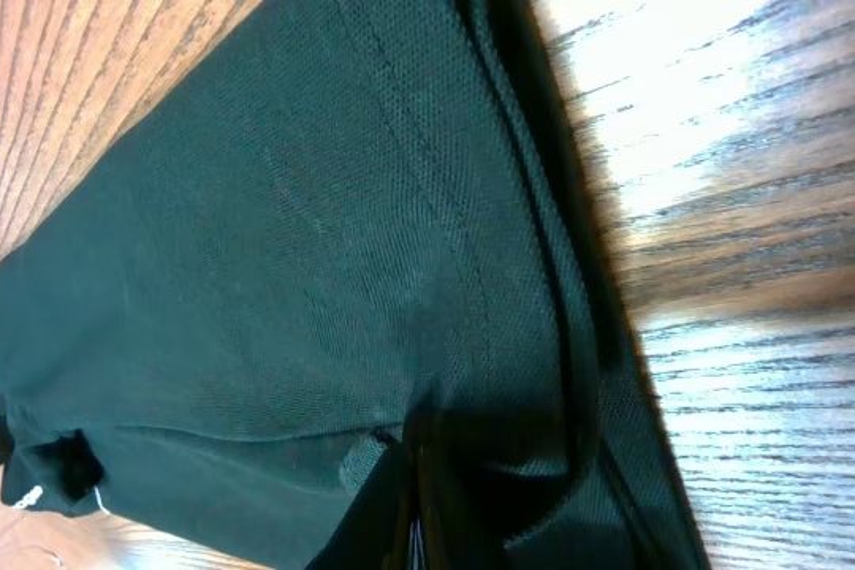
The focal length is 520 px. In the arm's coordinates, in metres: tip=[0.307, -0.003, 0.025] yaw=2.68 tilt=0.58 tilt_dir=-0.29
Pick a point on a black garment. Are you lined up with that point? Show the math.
Black garment: pixel (300, 274)
Spot straight below the gripper: (476, 391)
Offset right in the image ≈ -0.055 m
Offset up in the image ≈ 0.012 m
Image right, in the arm's axes = (cos(yaw), sin(yaw)) = (cos(2.68), sin(2.68)) = (-0.895, 0.445)
Image up, in the arm's axes = (-sin(yaw), cos(yaw)) = (-0.445, -0.895)
Move = offset right × image right + offset up × image up = -0.055 × (-0.895, 0.445) + 0.012 × (-0.445, -0.895) = (0.044, -0.035) m
Goal = tip + move = (0.307, -0.003) + (0.044, -0.035) = (0.351, -0.038) m
Length of the move = √(0.044² + (-0.035)²) = 0.056 m
Lined up (within 0.02 m)? 0.056 ≥ 0.02, so no
